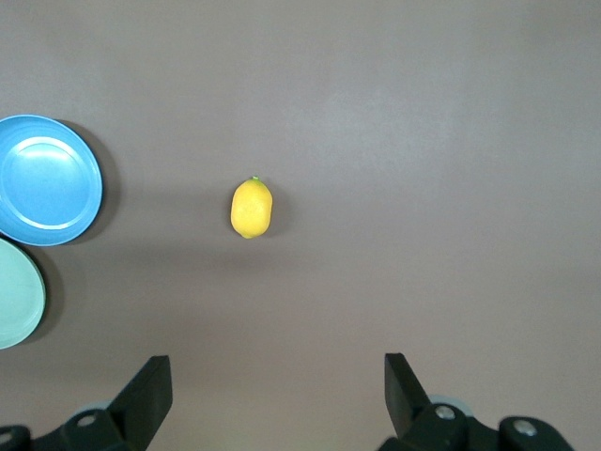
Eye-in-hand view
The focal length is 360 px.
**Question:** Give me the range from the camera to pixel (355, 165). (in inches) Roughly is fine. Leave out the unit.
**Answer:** 23

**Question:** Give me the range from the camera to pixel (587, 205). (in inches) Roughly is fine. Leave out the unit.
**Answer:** 23

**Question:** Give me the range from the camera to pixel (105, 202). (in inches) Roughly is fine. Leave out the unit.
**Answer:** 23

